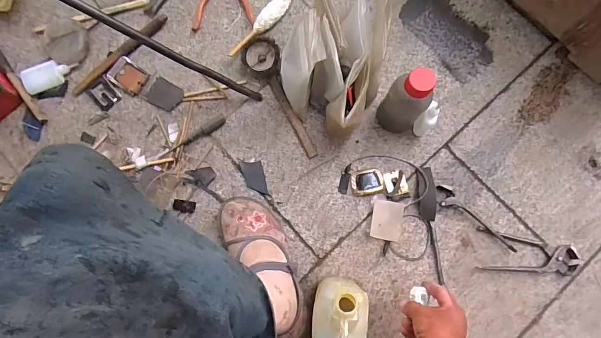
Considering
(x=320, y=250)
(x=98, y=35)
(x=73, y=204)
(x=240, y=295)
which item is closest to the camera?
(x=73, y=204)

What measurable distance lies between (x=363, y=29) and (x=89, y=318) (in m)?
0.496

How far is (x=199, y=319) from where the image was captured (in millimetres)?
298

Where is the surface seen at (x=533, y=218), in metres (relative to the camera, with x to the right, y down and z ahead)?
(0.400, 0.085, 0.617)

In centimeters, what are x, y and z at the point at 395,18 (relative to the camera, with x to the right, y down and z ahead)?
(18.3, -28.8, 69.0)

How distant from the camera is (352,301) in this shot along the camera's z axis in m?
0.434

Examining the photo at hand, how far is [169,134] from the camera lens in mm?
653

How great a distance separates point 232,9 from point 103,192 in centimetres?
51.5

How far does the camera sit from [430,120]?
1.927 feet

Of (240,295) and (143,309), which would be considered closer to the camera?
(143,309)

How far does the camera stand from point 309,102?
649 millimetres

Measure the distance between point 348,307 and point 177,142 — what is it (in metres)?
0.415

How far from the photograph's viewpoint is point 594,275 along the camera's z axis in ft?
1.947

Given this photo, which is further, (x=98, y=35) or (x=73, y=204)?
(x=98, y=35)

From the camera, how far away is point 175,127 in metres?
0.657

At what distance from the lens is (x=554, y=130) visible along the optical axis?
0.647 metres

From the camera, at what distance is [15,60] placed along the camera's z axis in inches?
26.19

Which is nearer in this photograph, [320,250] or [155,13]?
[320,250]

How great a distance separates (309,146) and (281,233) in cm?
16.3

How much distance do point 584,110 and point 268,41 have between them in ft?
1.914

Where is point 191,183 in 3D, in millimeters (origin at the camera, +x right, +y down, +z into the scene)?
(-193, 25, 638)

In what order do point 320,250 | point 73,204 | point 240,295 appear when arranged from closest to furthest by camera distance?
point 73,204
point 240,295
point 320,250

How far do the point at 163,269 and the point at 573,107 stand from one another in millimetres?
733
